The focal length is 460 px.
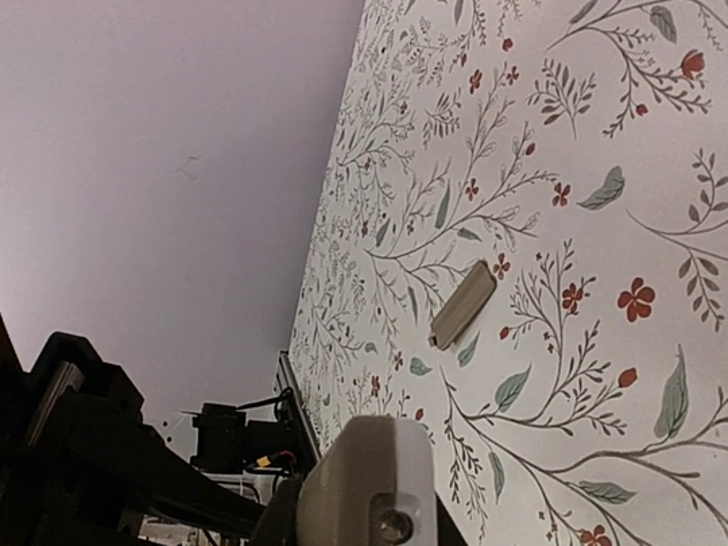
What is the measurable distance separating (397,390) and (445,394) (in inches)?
2.75

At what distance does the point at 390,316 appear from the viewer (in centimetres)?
37.1

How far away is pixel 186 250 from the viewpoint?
689 mm

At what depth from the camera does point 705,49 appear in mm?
125

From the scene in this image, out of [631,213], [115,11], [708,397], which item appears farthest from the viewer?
[115,11]

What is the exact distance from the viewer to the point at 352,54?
0.689m

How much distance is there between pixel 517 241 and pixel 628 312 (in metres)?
0.084

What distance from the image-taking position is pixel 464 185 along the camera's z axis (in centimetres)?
29.1

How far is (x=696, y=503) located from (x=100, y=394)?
211 mm

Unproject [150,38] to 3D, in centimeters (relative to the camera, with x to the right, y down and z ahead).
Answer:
(-32.6, -36.0, 59.1)

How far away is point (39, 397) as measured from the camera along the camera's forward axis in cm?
11.5

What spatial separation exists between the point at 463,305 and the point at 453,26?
22.9 cm

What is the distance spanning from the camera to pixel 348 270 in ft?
1.632

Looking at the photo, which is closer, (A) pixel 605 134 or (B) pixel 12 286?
(A) pixel 605 134

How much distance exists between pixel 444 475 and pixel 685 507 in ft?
0.525

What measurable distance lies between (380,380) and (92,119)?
0.583 m

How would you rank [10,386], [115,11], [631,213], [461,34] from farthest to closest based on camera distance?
[115,11] → [461,34] → [631,213] → [10,386]

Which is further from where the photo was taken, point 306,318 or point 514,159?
point 306,318

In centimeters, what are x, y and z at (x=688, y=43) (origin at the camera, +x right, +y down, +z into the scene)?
(12.6, -8.7, 13.2)

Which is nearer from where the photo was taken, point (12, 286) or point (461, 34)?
point (461, 34)

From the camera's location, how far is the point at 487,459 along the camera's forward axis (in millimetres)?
223

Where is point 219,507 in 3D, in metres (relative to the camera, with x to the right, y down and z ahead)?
(-0.040, 0.066, 0.113)

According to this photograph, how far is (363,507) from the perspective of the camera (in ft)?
0.194
